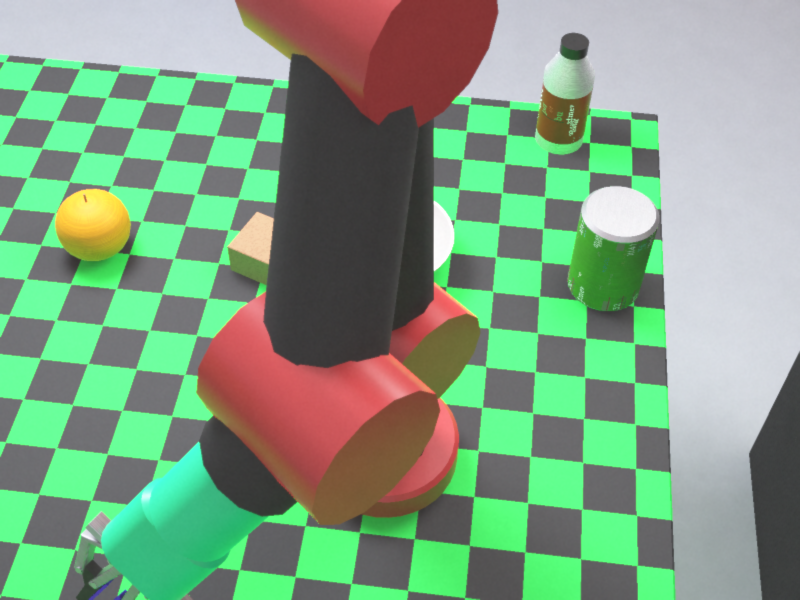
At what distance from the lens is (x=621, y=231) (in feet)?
3.357

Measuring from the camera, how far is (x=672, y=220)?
217.7 centimetres

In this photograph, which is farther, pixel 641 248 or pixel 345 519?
pixel 641 248

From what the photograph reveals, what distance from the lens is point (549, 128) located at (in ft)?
4.021

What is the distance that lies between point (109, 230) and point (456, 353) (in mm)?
437

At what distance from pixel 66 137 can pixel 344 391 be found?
77.9 cm

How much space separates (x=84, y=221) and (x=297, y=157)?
554 millimetres

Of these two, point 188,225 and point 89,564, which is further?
point 188,225

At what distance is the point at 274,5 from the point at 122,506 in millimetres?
533

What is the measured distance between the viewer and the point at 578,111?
1.202 m

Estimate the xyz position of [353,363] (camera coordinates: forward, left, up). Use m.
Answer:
(0.614, 0.026, -0.036)

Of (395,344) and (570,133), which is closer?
(395,344)

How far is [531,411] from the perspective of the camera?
1026 mm

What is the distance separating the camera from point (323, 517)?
0.625 meters

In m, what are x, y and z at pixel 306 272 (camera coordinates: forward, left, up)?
(0.602, 0.051, 0.015)

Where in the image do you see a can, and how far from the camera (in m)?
(612,248), 1.028 m

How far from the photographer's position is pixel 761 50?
8.276 ft

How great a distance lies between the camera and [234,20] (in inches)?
101.13
